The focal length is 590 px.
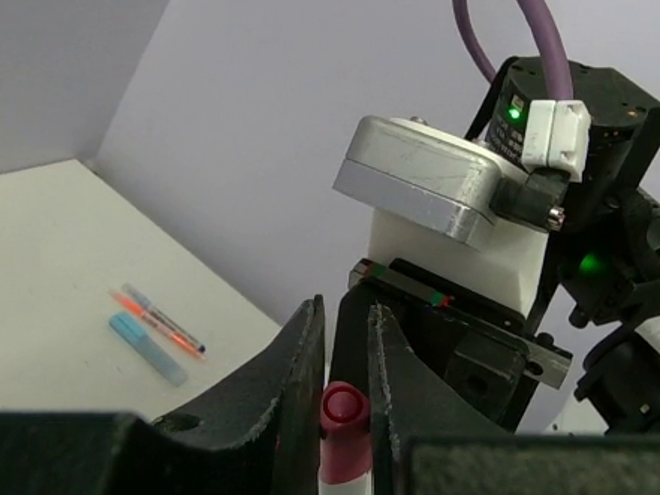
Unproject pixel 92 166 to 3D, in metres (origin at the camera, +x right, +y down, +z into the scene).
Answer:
(-0.398, -0.136, 1.012)

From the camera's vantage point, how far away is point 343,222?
0.89 meters

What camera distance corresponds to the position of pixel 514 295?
0.19 m

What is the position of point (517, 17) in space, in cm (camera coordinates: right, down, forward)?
(23.9, -29.4, 72.9)

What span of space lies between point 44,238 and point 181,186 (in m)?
0.24

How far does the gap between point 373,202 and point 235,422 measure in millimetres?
89

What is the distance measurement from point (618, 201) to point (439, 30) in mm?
582

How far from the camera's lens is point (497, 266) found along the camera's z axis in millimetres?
184

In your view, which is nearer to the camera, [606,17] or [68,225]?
[606,17]

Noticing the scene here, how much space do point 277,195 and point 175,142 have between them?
0.19 meters

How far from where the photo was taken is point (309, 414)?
10.1 cm

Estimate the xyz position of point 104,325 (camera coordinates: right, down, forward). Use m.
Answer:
(-0.274, 0.095, 0.734)

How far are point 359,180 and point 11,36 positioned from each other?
684 millimetres

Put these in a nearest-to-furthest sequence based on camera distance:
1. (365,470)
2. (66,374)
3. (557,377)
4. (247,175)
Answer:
(365,470), (557,377), (66,374), (247,175)

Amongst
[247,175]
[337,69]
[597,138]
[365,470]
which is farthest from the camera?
[247,175]

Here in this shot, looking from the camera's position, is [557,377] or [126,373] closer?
[557,377]

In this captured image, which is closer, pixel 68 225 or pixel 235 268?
pixel 68 225

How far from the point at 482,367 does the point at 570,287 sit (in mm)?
142

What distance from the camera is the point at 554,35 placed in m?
0.16

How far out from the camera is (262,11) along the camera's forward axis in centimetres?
84.0

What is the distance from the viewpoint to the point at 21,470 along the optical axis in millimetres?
35

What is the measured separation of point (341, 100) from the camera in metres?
0.84

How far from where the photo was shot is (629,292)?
0.26 m
